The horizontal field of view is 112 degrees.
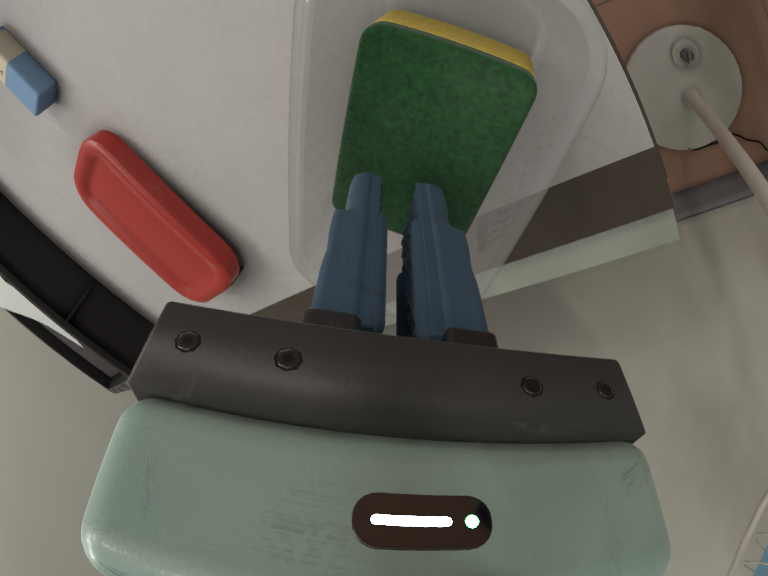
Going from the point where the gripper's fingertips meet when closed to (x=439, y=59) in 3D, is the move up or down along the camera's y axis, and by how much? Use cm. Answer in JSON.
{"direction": "up", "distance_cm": 4.7}

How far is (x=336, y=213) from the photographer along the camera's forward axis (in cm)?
11.5

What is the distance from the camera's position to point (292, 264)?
0.948ft

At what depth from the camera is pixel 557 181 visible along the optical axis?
17.7cm

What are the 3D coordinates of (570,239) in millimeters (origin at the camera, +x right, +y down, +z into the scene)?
(105, -27, 202)

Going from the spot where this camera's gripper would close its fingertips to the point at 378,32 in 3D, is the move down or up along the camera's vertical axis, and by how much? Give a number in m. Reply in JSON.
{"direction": "up", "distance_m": 0.056}

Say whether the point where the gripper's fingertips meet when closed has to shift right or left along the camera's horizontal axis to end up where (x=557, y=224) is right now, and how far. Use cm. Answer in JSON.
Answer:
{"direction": "right", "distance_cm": 9.1}

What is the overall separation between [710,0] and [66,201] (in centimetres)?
116.5

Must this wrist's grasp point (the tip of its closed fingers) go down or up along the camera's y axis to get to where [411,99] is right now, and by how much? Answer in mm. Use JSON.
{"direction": "up", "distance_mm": 38}

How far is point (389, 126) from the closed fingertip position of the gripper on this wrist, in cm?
3.3

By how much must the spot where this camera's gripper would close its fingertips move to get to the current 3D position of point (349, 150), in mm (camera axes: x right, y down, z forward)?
(-18, -27, 5)

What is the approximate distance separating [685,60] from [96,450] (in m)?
1.759

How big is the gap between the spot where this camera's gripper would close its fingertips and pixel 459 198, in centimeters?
3.1

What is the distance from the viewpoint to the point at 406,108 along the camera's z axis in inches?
5.28

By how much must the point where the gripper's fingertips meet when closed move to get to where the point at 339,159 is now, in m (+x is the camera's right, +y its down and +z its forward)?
(-0.022, -0.024, 0.010)

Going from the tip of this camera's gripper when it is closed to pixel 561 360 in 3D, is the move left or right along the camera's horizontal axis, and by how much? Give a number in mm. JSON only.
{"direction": "right", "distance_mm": 32}

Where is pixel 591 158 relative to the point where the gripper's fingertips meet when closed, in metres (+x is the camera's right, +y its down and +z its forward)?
(0.095, -0.031, 0.011)

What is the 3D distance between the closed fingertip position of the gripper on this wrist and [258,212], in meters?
0.137

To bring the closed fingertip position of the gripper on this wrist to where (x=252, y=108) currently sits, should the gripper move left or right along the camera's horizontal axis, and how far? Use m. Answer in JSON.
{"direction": "left", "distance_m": 0.075}

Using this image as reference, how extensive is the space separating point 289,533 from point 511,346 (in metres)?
1.012
